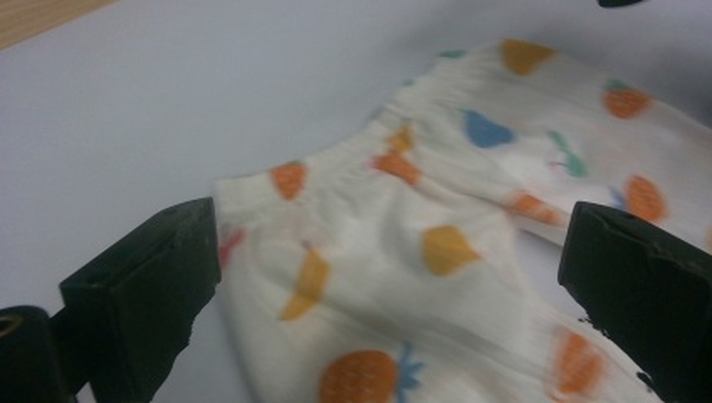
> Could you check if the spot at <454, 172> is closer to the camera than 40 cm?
yes
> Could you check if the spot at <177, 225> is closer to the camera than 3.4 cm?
no
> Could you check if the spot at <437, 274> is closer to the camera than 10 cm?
no
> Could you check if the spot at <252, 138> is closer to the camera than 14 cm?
no
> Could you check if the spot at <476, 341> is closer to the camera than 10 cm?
no
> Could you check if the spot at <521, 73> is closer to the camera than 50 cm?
yes
